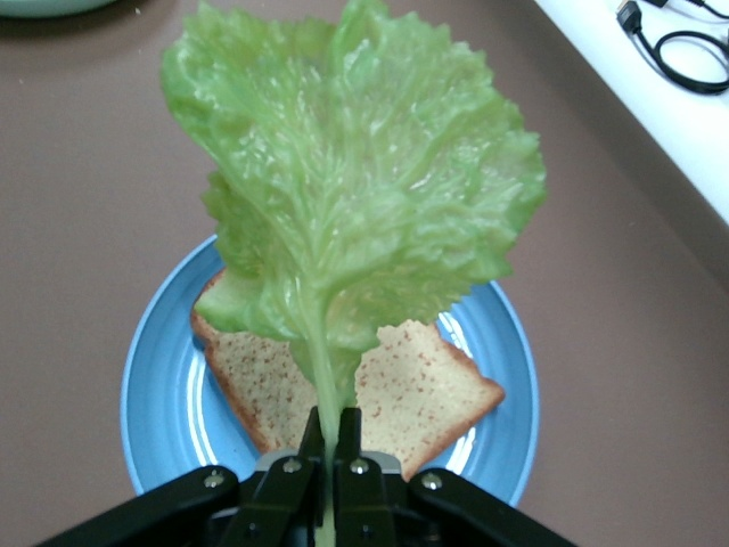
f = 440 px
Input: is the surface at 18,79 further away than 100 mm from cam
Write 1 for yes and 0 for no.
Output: 1
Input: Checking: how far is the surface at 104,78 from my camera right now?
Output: 301 mm
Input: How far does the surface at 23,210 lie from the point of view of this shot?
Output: 249 mm
